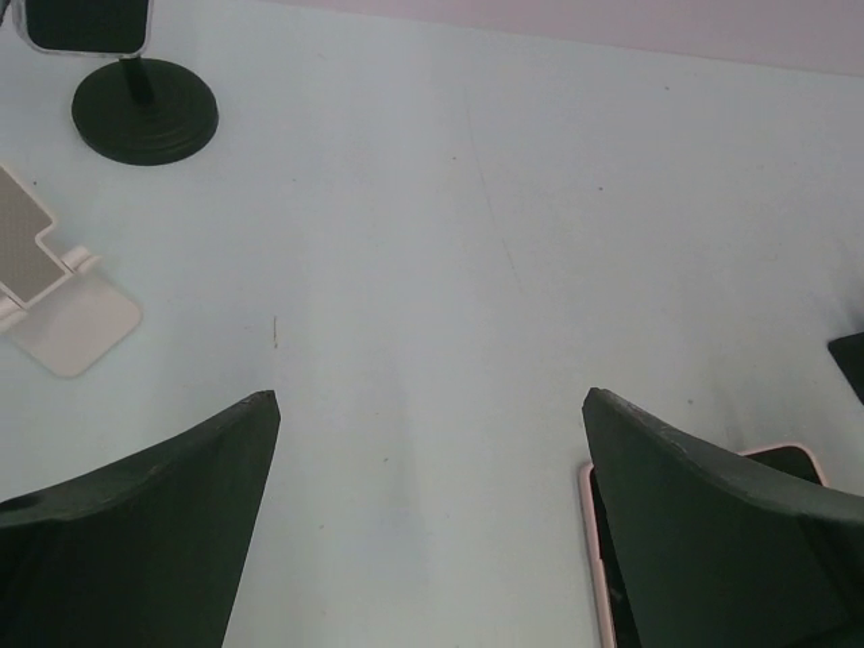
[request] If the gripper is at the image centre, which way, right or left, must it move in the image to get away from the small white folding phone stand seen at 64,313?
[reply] right
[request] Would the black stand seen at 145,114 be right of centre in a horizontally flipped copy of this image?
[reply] yes
